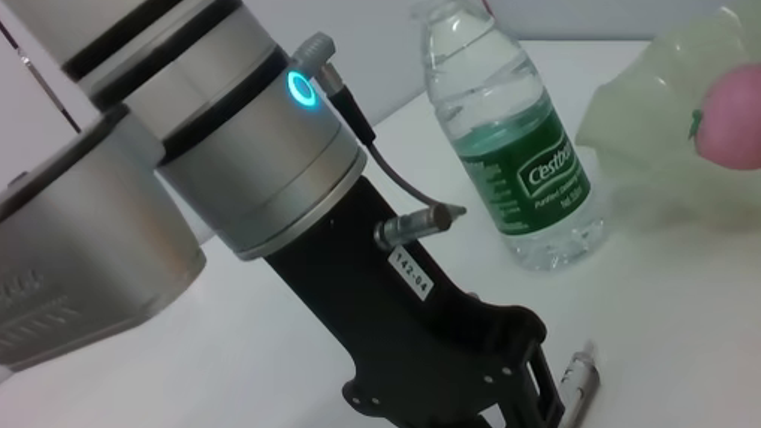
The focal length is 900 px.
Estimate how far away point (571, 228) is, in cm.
49.8
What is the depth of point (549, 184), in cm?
48.4
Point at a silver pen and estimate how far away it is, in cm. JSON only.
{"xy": [580, 379], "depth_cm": 40.4}
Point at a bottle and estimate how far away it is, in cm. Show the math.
Pixel: (488, 95)
Endpoints: (449, 137), (545, 89)
Span in the image = √((545 − 449)² + (137 − 89)²) = 107 px
Actual span ≈ 5.8 cm
Depth = focal length × actual span ÷ span in the image = 900 × 5.8 ÷ 107 = 48.8 cm
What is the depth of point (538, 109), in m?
0.475
